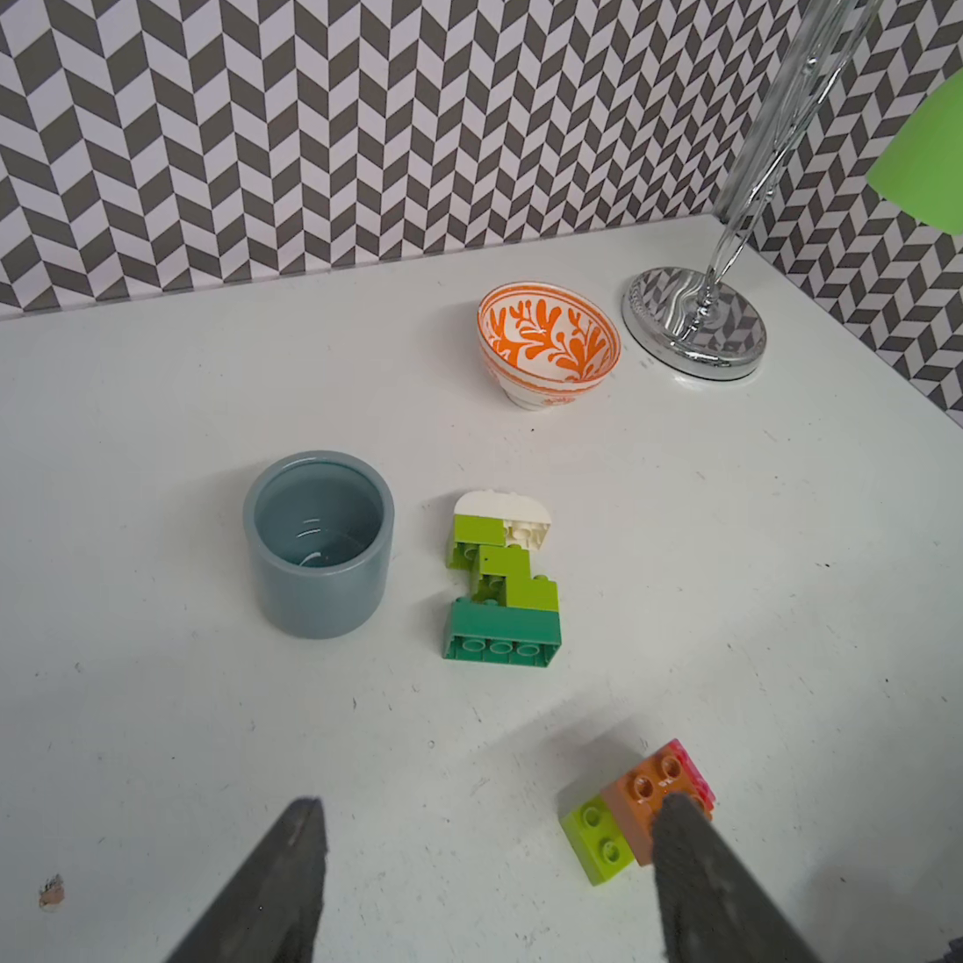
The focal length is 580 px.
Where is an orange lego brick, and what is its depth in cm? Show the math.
Location: (669, 774)
Edge pixels: (620, 830), (699, 774)
Apparent span = sqrt((699 - 620)^2 + (830 - 774)^2) = 97 px
Actual span ≈ 4.5 cm
Distance = focal length * actual span / apparent span = 580 * 4.5 / 97 = 26.9 cm
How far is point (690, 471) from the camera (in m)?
0.477
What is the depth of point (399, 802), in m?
0.298
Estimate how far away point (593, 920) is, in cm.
28.4
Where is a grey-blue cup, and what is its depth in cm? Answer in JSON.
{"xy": [318, 504], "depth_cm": 34.9}
